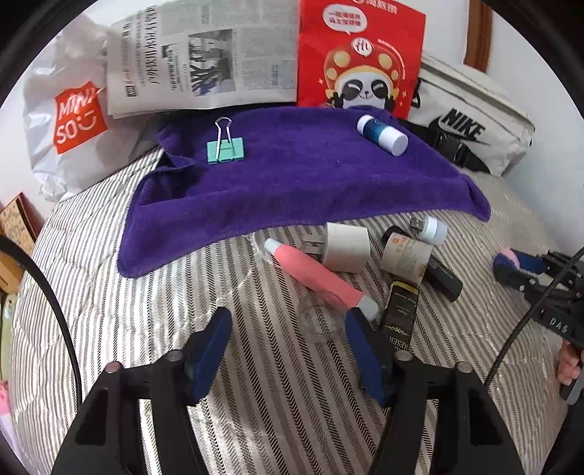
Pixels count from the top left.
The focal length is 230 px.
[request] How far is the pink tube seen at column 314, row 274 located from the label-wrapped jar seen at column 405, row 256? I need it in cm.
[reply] 6.1
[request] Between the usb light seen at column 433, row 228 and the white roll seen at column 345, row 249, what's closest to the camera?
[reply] white roll
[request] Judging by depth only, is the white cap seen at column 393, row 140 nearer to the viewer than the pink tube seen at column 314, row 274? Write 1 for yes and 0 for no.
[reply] 0
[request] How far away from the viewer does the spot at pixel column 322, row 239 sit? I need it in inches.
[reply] 6.8
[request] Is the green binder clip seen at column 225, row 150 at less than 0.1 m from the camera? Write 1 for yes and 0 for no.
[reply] 0
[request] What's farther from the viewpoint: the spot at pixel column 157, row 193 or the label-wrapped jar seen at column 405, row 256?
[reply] spot at pixel column 157, row 193
